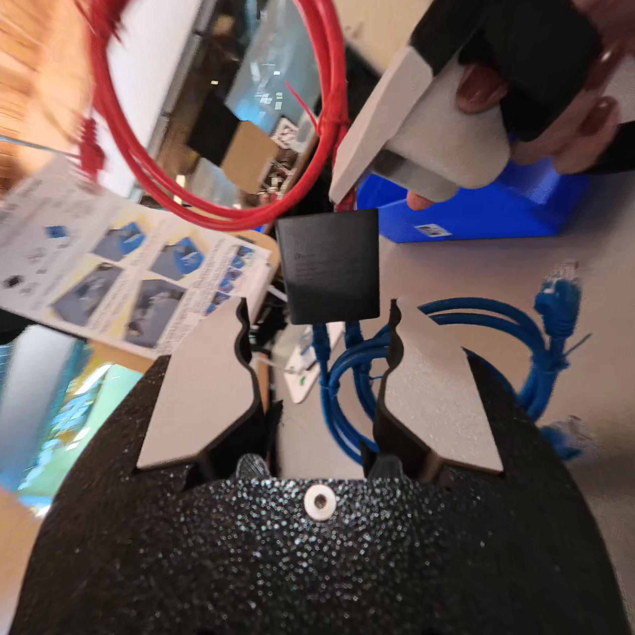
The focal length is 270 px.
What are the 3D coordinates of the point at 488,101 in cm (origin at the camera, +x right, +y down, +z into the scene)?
(6.2, -7.8, 9.6)

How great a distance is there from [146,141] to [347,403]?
4139 millimetres

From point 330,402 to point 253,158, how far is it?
5.837 ft

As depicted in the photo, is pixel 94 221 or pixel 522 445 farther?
pixel 94 221

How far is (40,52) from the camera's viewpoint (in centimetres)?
266.4

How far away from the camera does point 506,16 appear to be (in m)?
0.08

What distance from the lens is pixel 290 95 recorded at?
3.34 m

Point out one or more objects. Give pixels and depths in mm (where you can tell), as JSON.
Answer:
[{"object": "shiny metal screw", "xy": [320, 502], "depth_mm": 52}, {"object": "blue cord", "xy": [536, 347]}, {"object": "switch", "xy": [329, 264], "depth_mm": 126}, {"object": "blue bin", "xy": [481, 209], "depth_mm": 245}, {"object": "sheet", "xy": [113, 261], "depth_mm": 496}, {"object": "table", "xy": [481, 268], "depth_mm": 288}]

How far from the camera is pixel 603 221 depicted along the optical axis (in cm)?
20.6

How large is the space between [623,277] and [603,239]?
39 mm

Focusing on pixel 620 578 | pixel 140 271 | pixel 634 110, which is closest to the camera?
pixel 634 110

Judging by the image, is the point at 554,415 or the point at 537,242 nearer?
the point at 554,415

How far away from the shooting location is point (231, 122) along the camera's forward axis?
4.776 feet

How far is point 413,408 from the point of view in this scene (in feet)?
0.24

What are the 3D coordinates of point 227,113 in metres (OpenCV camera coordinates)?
(-0.478, -1.087, 1.418)

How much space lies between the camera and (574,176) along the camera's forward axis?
208 millimetres

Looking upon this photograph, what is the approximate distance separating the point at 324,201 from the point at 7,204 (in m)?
1.53

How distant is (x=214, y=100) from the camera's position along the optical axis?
1341 millimetres
